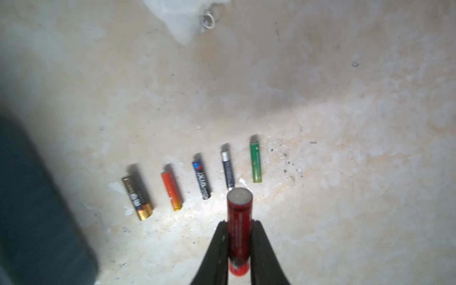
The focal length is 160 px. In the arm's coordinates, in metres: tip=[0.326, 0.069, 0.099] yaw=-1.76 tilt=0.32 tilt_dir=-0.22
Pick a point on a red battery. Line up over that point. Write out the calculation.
Red battery: pixel (239, 197)
Going straight down, the gripper lands at: (240, 232)
Gap right in the image ≈ -0.001 m
Gap up in the image ≈ 0.027 m
Image right, in the arm's axes = (cos(yaw), sin(yaw)) = (cos(-1.76), sin(-1.76)) = (-0.188, -0.982)
Image up, in the arm's axes = (-sin(yaw), cos(yaw)) = (0.982, -0.188)
Move = gap right · image right + gap up · image up = -0.001 · (-0.188, -0.982) + 0.027 · (0.982, -0.188) = (0.027, -0.004) m
Goal = tip + move = (0.326, 0.069) + (0.027, -0.004) = (0.353, 0.065) m
Distance to move = √(0.027² + (-0.004)²) = 0.027 m
Already lined up (within 0.02 m)? 0.027 ≥ 0.02, so no
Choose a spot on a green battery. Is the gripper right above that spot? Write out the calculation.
Green battery: pixel (254, 144)
Going straight down, the gripper lands at: (240, 232)
Gap right in the image ≈ 0.019 m
Gap up in the image ≈ 0.036 m
Image right, in the arm's axes = (cos(yaw), sin(yaw)) = (cos(-1.76), sin(-1.76)) = (-0.188, -0.982)
Image up, in the arm's axes = (-sin(yaw), cos(yaw)) = (0.982, -0.188)
Move = gap right · image right + gap up · image up = 0.019 · (-0.188, -0.982) + 0.036 · (0.982, -0.188) = (0.032, -0.025) m
Goal = tip + move = (0.326, 0.069) + (0.032, -0.025) = (0.358, 0.044) m
Distance to move = √(0.032² + (-0.025)²) = 0.041 m
Lined up (within 0.02 m)? 0.041 ≥ 0.02, so no
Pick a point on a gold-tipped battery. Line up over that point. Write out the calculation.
Gold-tipped battery: pixel (132, 180)
Going straight down, the gripper lands at: (240, 232)
Gap right in the image ≈ -0.109 m
Gap up in the image ≈ 0.001 m
Image right, in the arm's axes = (cos(yaw), sin(yaw)) = (cos(-1.76), sin(-1.76)) = (-0.188, -0.982)
Image up, in the arm's axes = (-sin(yaw), cos(yaw)) = (0.982, -0.188)
Move = gap right · image right + gap up · image up = -0.109 · (-0.188, -0.982) + 0.001 · (0.982, -0.188) = (0.021, 0.107) m
Goal = tip + move = (0.326, 0.069) + (0.021, 0.107) = (0.347, 0.176) m
Distance to move = √(0.021² + 0.107²) = 0.109 m
Already lined up (within 0.02 m)? 0.109 ≥ 0.02, so no
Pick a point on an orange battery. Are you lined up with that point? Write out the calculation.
Orange battery: pixel (167, 175)
Going straight down, the gripper lands at: (240, 232)
Gap right in the image ≈ -0.073 m
Gap up in the image ≈ 0.004 m
Image right, in the arm's axes = (cos(yaw), sin(yaw)) = (cos(-1.76), sin(-1.76)) = (-0.188, -0.982)
Image up, in the arm's axes = (-sin(yaw), cos(yaw)) = (0.982, -0.188)
Move = gap right · image right + gap up · image up = -0.073 · (-0.188, -0.982) + 0.004 · (0.982, -0.188) = (0.018, 0.071) m
Goal = tip + move = (0.326, 0.069) + (0.018, 0.071) = (0.344, 0.140) m
Distance to move = √(0.018² + 0.071²) = 0.073 m
Lined up (within 0.02 m)? 0.073 ≥ 0.02, so no
